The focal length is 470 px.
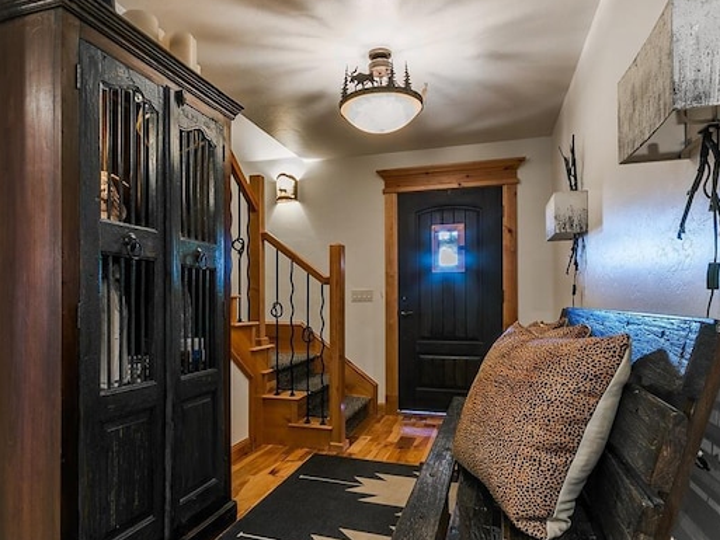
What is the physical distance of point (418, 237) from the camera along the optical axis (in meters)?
4.47

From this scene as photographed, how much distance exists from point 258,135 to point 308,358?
6.62 feet

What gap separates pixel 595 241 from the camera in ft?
8.03

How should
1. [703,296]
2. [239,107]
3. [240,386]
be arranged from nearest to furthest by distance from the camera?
[703,296], [239,107], [240,386]

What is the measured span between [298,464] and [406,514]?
1809 mm

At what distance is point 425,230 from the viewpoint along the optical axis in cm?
446

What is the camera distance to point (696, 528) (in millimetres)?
1228

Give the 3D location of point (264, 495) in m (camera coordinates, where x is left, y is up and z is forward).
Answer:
(0.50, -1.19, 2.42)

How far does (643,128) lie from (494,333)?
3282 mm

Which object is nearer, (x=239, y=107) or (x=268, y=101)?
(x=239, y=107)

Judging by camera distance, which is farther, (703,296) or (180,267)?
(180,267)

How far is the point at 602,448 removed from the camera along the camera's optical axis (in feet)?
3.78

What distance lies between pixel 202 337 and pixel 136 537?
2.52ft

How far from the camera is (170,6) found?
2.18m

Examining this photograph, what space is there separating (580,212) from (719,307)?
1541 mm

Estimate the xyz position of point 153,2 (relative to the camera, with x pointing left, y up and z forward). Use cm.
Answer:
(94, 121, 215)

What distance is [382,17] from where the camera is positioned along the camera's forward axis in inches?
92.4

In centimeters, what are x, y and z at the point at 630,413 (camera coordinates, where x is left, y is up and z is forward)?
(-64, -34, 113)

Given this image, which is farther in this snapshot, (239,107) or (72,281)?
(239,107)

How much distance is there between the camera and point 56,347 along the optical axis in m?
1.33

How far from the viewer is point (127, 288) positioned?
1.62 meters

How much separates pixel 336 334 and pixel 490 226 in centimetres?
195

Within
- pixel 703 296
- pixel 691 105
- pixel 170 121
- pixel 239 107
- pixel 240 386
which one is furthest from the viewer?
pixel 240 386
